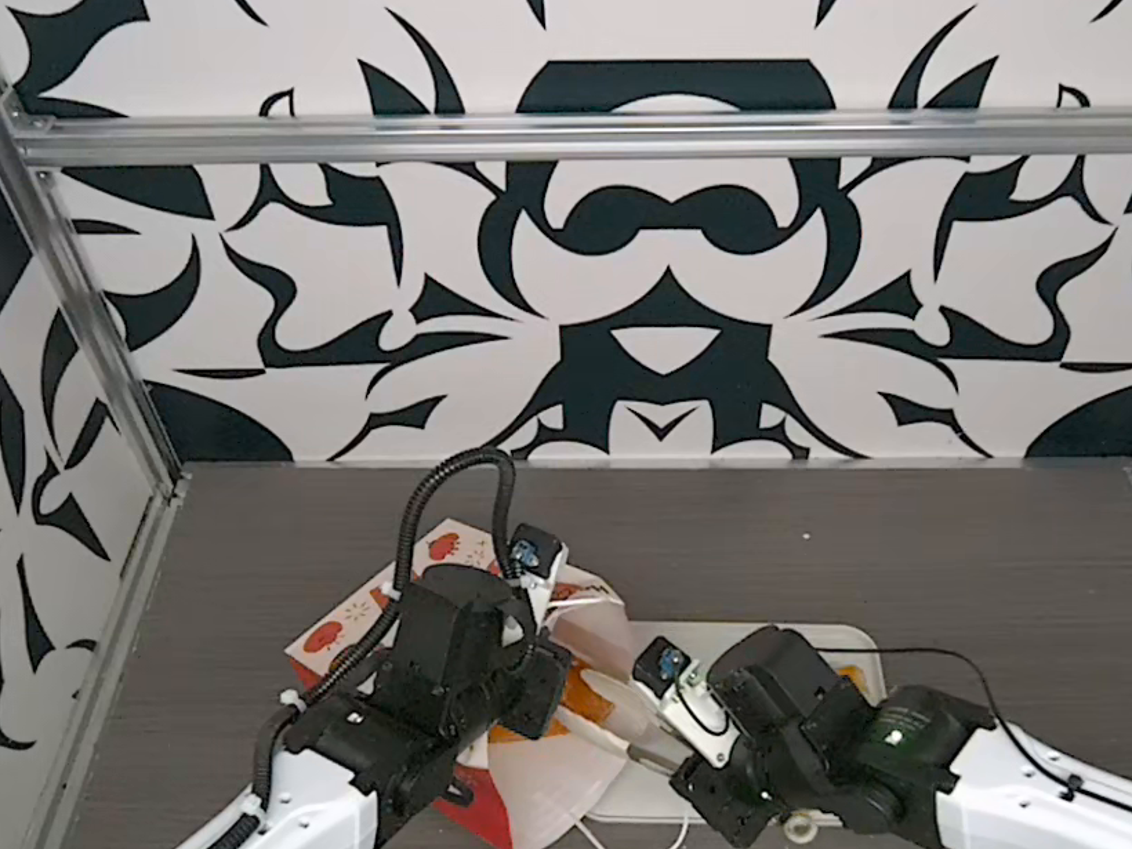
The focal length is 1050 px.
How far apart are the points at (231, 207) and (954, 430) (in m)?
0.834
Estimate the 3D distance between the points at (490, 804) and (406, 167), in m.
0.603
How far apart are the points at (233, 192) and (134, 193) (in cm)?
9.5
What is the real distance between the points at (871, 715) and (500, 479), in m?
0.270
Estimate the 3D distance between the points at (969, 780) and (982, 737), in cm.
3.1
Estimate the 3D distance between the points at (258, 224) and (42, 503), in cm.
34.8
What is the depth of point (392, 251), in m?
1.067
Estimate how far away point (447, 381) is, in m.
1.185
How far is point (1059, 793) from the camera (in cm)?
52.5
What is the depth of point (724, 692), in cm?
64.2
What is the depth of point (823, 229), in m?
1.050
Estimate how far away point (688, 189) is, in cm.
101.0
